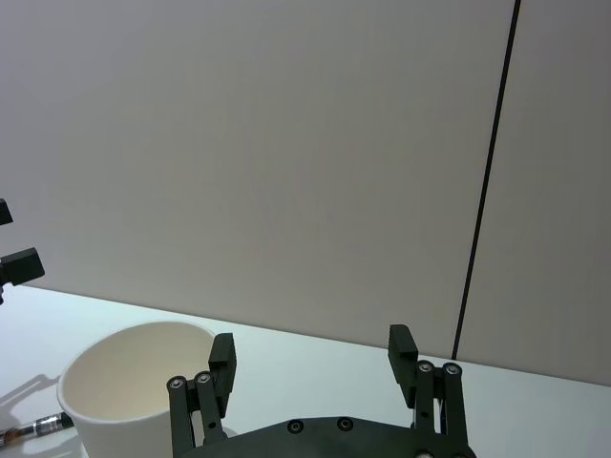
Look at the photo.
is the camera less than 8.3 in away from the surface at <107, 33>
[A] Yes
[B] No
B

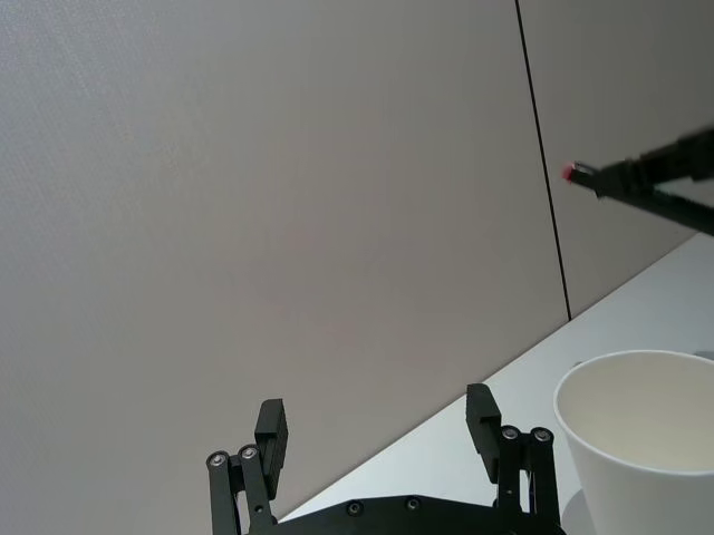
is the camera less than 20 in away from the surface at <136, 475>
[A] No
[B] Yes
B

